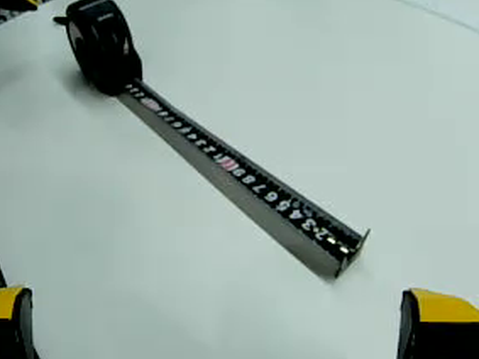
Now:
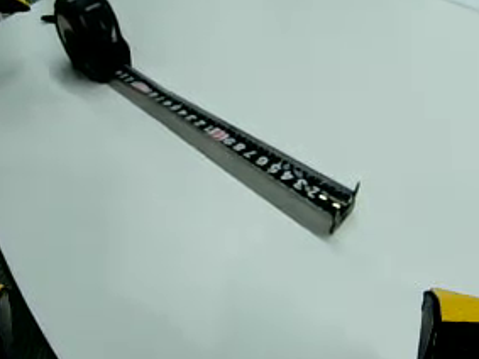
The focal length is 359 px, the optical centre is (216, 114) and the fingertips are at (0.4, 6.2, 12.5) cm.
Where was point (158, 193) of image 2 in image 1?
[162, 220]
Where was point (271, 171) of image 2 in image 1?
[280, 209]
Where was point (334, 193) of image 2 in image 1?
[343, 237]
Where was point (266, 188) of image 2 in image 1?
[273, 226]
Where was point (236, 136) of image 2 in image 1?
[246, 167]
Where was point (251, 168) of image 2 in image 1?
[259, 203]
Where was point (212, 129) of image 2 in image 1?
[222, 157]
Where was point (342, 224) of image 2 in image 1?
[348, 268]
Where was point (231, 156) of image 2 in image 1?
[239, 188]
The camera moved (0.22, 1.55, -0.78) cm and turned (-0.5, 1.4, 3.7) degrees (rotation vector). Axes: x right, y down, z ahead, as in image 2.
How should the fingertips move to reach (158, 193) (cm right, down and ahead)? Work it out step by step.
In image 1: (162, 220)
Lens distortion: small
With the camera's turn undone = (162, 220) rotated by (0.5, -1.4, -3.7) degrees = (160, 221)
Parallax in y = 221 - 193 = 28 px
Pixels from centre = 221 - 114 = 107 px
Depth = (focal length * move down - pixels from centre * move ahead) / parallax = (359 * 1.55 - 107 * (-0.78)) / 28 = (556.45 - (-83.46)) / 28 = 639.91 / 28 = 22.9 cm
Right of the camera ~ -3.8 cm
Down from the camera ~ 5.2 cm
Offset = (right, down, depth) - fingertips = (-3.8, 5.2, 22.9) - (0.4, 6.2, 12.5) = (-4.2, -1.0, 10.4) cm
Would the fingertips close on that exact spot? no
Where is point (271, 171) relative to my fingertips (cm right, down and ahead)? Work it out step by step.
In image 1: (280, 209)
Lens distortion: small
With the camera's turn undone = (280, 209) rotated by (0.5, -1.4, -3.7) degrees = (277, 201)
Parallax in y = 201 - 171 = 30 px
Pixels from centre = 201 - 114 = 87 px
Depth = (focal length * move down - pixels from centre * move ahead) / parallax = (359 * 1.55 - 87 * (-0.78)) / 30 = (556.45 - (-67.86)) / 30 = 624.31 / 30 = 20.8 cm
Right of the camera = (x - centre x) * depth / focal length = (271 - 216) * 20.8 / 359 = 3.2 cm
Down from the camera = (y - centre y) * depth / focal length = (171 - 114) * 20.8 / 359 = 3.3 cm
Offset = (right, down, depth) - fingertips = (3.2, 3.3, 20.8) - (0.4, 6.2, 12.5) = (2.8, -2.9, 8.3) cm
Would the fingertips close on that exact spot? no
